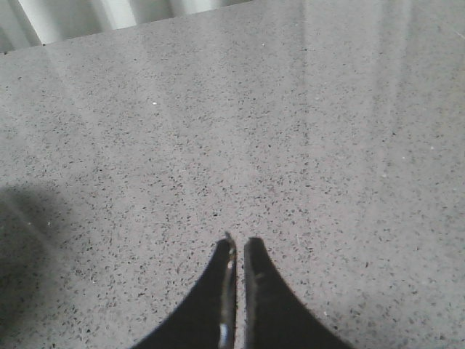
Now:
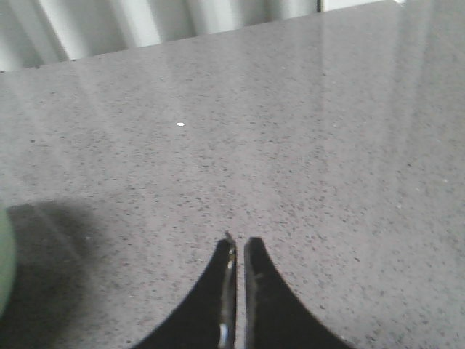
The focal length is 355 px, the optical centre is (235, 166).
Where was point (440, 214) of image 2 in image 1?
[428, 182]
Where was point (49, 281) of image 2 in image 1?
[5, 268]
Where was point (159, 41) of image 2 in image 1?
[135, 23]
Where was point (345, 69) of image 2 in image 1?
[327, 43]
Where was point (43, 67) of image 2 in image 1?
[11, 52]
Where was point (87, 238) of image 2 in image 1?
[48, 223]
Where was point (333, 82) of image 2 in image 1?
[314, 56]
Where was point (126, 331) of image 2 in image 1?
[85, 319]
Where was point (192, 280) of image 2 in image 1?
[162, 262]
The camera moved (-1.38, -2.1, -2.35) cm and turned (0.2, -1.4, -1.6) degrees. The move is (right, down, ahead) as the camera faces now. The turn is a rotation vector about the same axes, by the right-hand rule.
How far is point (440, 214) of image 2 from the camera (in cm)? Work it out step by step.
Match in image 1: (428, 182)
Lens distortion: small
With the camera's turn undone = (428, 182) rotated by (-0.2, 1.4, 1.6) degrees = (439, 189)
Shift in y = 189 − 214 = -25 px
Pixels from centre = 189 − 166 = 23 px
Depth = (focal length × move down − pixels from centre × move ahead) ÷ shift = (355 × (-2.1) − 23 × (-2.35)) ÷ (-25) = (-745.5 − (-54.05)) ÷ (-25) = -691.45 ÷ (-25) = 27.7 cm
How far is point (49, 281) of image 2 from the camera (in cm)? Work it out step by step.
Match in image 1: (5, 268)
Lens distortion: small
With the camera's turn undone = (5, 268) rotated by (-0.2, 1.4, 1.6) degrees = (14, 262)
Shift in x = 14 − 49 = -35 px
Pixels from centre = 14 − 235 = -221 px
Depth = (focal length × move right − pixels from centre × move ahead) ÷ shift = (355 × (-1.38) − (-221) × (-2.35)) ÷ (-35) = (-489.9 − 519.35) ÷ (-35) = -1009.25 ÷ (-35) = 28.8 cm
